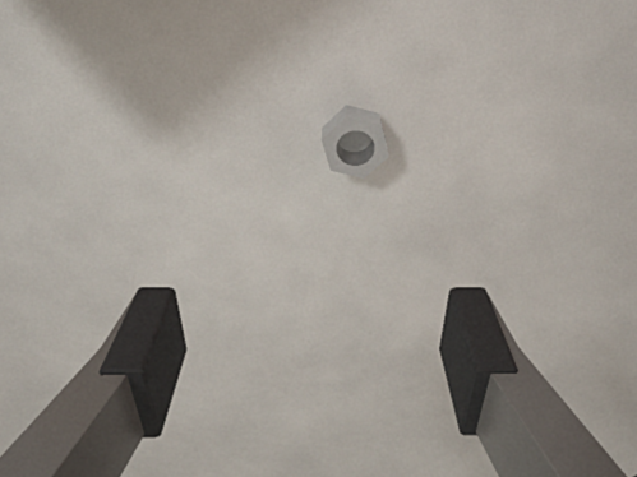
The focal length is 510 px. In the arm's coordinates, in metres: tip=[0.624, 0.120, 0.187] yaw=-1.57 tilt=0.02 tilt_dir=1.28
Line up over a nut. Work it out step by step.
Nut: at (354, 158)
Where the gripper would land: (323, 138)
Error right in the picture ≈ 0.013 m
Error up in the picture ≈ -0.013 m
Picture right, in the arm's axes = (cos(yaw), sin(yaw)) = (cos(-1.57), sin(-1.57)) = (0.001, -1.000)
Picture up, in the arm's axes = (-sin(yaw), cos(yaw)) = (1.000, 0.001)
Move = error right * picture right + error up * picture up = 0.013 * (0.001, -1.000) + (-0.013) * (1.000, 0.001) = (-0.013, -0.013) m
New position = tip + move = (0.624, 0.120) + (-0.013, -0.013) = (0.611, 0.107) m
Length of the move = sqrt((-0.013)^2 + (-0.013)^2) = 0.018 m
Already lined up (within 0.02 m)? 0.018 < 0.02, so yes
